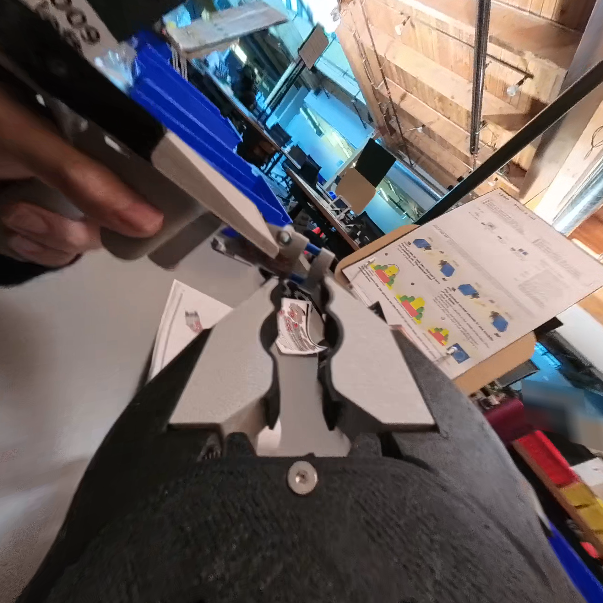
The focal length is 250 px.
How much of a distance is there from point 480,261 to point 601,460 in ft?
6.966

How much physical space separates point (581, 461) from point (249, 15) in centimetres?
316.9

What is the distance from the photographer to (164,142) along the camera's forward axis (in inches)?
3.94

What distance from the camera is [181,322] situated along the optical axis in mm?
275

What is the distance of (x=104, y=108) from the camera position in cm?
9.4

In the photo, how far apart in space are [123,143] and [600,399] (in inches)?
279.97

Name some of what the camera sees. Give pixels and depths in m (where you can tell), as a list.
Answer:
- assembly [305,252]
- board [473,277]: 0.497 m

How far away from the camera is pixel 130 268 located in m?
0.274

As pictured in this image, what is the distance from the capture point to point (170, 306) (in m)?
0.279

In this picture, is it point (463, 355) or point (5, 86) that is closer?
point (5, 86)

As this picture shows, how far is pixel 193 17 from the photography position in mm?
3943

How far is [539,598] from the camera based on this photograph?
0.121 ft

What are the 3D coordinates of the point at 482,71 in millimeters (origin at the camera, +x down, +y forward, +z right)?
(-2768, 3048, 2181)

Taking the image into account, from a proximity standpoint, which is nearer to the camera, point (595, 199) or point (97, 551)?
point (97, 551)

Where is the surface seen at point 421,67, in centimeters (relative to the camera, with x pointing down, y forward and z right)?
(-408.0, 440.3, 208.0)

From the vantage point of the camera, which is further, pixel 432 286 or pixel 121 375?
pixel 432 286

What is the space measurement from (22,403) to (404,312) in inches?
19.65

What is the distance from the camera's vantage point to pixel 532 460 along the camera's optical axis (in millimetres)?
1273
